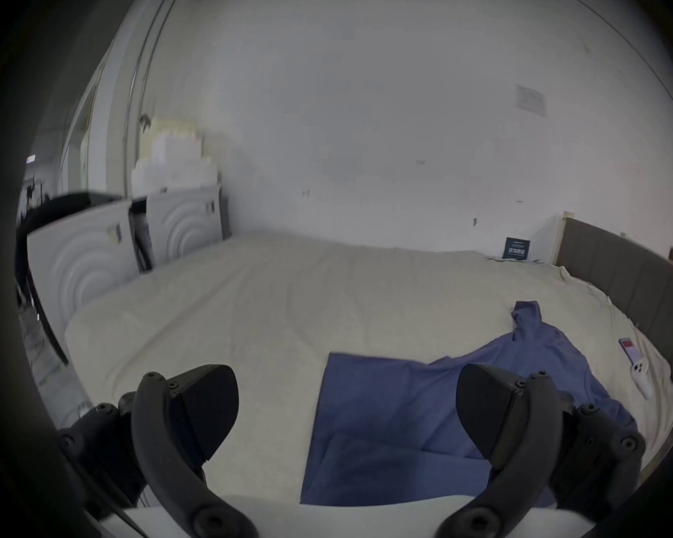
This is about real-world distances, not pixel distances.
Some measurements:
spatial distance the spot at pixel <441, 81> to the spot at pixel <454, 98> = 12 centimetres.
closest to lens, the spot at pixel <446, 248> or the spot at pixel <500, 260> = The spot at pixel <500, 260>.
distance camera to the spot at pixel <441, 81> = 77 centimetres.
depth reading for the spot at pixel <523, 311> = 46 centimetres.
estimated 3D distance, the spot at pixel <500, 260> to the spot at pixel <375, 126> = 97 centimetres.
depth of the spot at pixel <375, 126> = 98 centimetres.
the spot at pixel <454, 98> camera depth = 79 centimetres.
